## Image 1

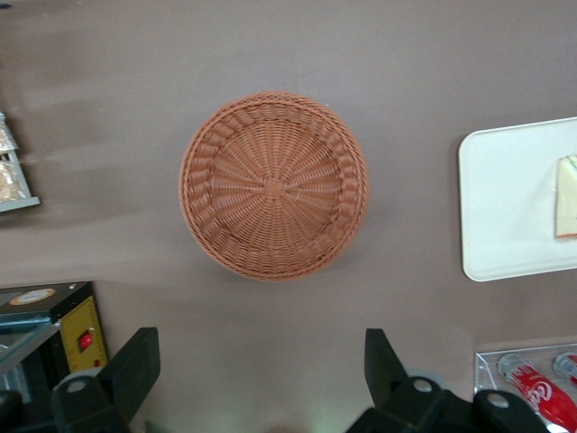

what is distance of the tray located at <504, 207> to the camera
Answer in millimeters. 607 millimetres.
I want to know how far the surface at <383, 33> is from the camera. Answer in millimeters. Depth: 548 millimetres.
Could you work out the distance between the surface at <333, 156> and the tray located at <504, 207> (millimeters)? Around 319 millimetres.
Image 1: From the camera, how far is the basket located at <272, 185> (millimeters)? About 583 millimetres from the camera.
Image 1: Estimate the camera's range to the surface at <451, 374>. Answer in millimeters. About 677 millimetres.
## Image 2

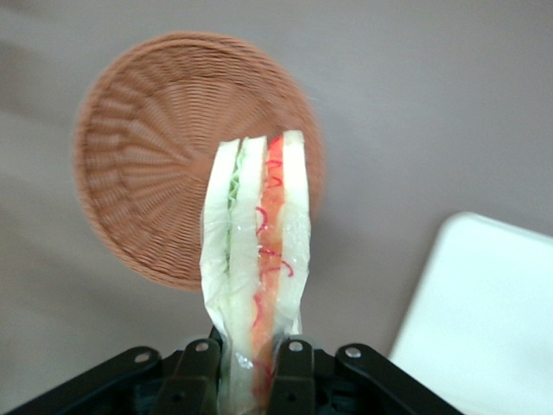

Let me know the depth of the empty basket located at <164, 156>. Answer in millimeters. It's 427 millimetres away.
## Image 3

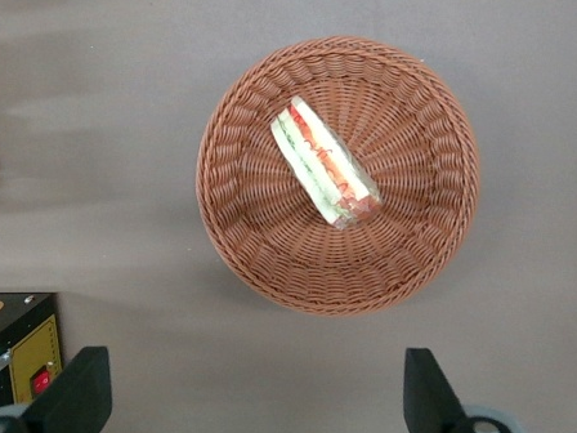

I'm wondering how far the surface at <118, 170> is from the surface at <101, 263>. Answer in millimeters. Around 117 millimetres, point to point.
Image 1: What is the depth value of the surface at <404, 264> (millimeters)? I'd say 628 millimetres.
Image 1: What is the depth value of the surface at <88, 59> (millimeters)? Estimated at 551 millimetres.
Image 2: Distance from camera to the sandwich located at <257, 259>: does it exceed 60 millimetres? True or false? True.
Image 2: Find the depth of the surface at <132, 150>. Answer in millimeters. Roughly 428 millimetres.
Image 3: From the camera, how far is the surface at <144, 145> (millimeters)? Close to 578 millimetres.
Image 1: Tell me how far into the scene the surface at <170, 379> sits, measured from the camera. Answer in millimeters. Its depth is about 671 millimetres.
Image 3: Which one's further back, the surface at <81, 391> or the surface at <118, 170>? The surface at <118, 170>, by depth.
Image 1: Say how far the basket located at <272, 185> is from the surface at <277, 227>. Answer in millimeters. approx 73 millimetres
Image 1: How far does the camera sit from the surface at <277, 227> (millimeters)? Somewhere near 599 millimetres.
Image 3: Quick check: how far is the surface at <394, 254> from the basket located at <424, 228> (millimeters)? Straight line: 45 millimetres.
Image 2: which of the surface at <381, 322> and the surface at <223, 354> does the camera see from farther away The surface at <381, 322> is farther.
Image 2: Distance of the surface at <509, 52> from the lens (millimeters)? About 389 millimetres.
